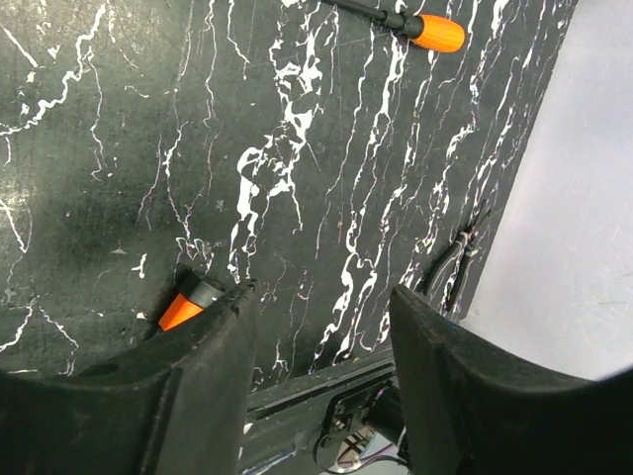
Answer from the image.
pixel (332,198) to pixel (164,417) straight line (cm): 31.8
pixel (503,211) depth (from camera) (cm): 69.2
estimated 3D distance, pixel (507,454) to pixel (503,211) (cm): 70.0
pixel (332,198) camera distance (cm): 37.2
depth to pixel (97,275) (cm): 24.7
